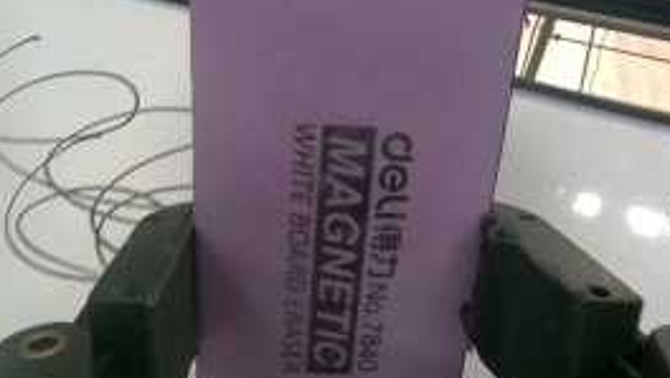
[request] Looking at this photo, is the point at 356,353 farther from the camera than the scribble at 72,176? Yes or no?
[reply] No
[request] Looking at this photo, is the point at 313,92 farther from the camera than the point at 564,196? Yes or no?
[reply] No
[request] Looking at this photo, is the point at 399,133 farther from the camera than the point at 564,107? Yes or no?
[reply] No
[request] Judging from the image, how far is the point at 351,69 from the scribble at 72,176 in inches?
[reply] 5.0 inches
[request] Is the point at 473,239 out past 2 inches from the camera? Yes or no?
[reply] Yes
[request] From where this photo was taken, how far away is the eraser at 346,201 in inches?
[reply] 3.4 inches
[request] Could you tell me how far apart the eraser at 346,201 and the point at 564,107 really are in inches?
[reply] 3.3 inches
